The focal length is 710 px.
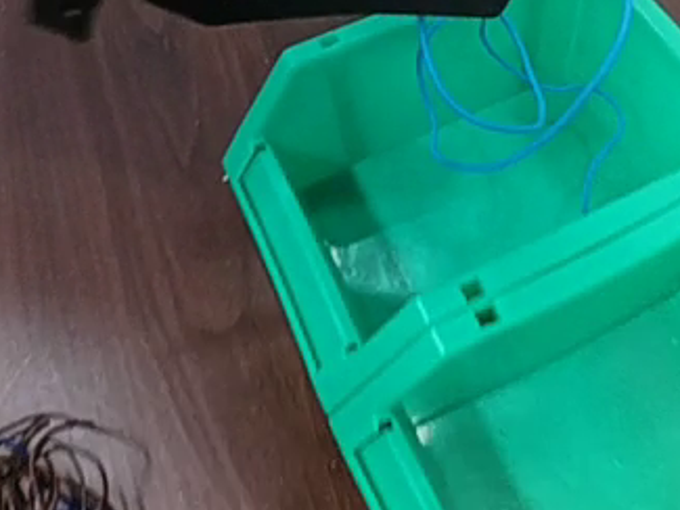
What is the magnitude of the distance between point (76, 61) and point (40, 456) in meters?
0.223

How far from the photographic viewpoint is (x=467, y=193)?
0.309 meters

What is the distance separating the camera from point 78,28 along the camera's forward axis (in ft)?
0.435

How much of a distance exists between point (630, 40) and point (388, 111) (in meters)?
0.106

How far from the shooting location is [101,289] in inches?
12.36

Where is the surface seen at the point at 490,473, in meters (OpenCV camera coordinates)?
(0.056, 0.083, 0.256)

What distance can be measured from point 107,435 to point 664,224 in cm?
23.0

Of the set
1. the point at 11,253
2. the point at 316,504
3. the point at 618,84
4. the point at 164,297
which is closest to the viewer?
the point at 316,504

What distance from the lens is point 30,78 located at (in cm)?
38.0

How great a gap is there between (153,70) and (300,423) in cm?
20.8

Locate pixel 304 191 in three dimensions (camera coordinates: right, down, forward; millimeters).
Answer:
(-16, -29, 320)

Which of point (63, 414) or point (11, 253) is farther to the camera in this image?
point (11, 253)

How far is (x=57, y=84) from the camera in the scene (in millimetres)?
374

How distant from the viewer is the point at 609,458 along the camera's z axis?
251 millimetres

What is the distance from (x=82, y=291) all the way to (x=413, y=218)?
0.507ft

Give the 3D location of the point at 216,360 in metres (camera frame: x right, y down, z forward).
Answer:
(-0.051, 0.045, 0.294)

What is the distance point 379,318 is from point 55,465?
15.3 centimetres

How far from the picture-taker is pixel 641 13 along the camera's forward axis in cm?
24.6

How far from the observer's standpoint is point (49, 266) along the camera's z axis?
12.73 inches

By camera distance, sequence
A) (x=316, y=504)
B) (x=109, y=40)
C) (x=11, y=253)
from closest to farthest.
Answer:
(x=316, y=504)
(x=11, y=253)
(x=109, y=40)

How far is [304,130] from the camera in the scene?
0.947 feet

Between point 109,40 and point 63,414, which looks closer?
point 63,414

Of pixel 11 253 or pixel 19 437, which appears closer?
pixel 19 437
